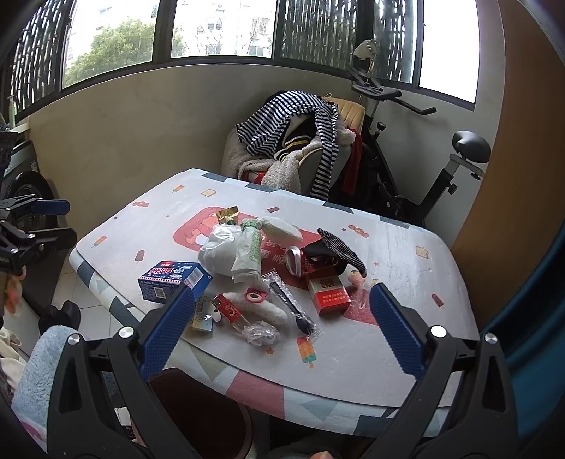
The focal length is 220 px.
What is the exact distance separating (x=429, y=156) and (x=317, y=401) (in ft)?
4.279

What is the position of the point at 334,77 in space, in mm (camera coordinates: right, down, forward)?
(354, -1026, 1217)

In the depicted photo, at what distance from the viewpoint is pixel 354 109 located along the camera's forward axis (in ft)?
3.156

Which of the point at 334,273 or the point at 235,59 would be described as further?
the point at 235,59

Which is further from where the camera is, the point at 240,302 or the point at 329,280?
the point at 329,280

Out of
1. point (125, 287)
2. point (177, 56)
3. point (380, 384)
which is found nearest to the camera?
point (380, 384)

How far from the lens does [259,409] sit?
0.213 metres

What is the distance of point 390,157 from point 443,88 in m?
0.649

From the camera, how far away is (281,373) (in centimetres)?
25.2

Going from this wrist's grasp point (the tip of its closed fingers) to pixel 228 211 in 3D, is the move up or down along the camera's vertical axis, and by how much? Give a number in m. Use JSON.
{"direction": "up", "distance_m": 0.073}

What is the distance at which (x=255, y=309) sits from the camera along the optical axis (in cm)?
30.8

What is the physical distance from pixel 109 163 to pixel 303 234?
3.821ft

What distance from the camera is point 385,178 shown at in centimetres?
108.2

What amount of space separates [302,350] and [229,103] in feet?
4.022

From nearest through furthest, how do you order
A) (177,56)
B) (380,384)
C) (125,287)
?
(380,384)
(125,287)
(177,56)

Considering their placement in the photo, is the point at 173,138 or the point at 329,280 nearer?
the point at 329,280

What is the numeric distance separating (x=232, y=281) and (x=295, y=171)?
53.1 centimetres

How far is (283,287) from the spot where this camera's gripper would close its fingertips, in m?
0.222

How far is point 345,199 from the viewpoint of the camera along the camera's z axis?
3.665 ft

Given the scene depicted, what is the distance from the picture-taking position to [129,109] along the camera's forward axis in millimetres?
815

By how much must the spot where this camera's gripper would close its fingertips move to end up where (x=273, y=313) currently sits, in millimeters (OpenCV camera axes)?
(-15, 91, 173)

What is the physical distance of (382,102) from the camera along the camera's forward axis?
1.194 metres

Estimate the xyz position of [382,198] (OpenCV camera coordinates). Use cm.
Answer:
(49.5, -13.9, 100.1)

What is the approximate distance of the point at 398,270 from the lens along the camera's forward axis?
43.5 cm

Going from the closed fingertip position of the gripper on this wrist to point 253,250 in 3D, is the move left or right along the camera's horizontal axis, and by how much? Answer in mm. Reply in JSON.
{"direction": "left", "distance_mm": 47}

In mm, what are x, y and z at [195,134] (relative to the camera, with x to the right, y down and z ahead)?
(-496, -521, 1081)

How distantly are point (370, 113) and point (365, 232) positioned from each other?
0.892 m
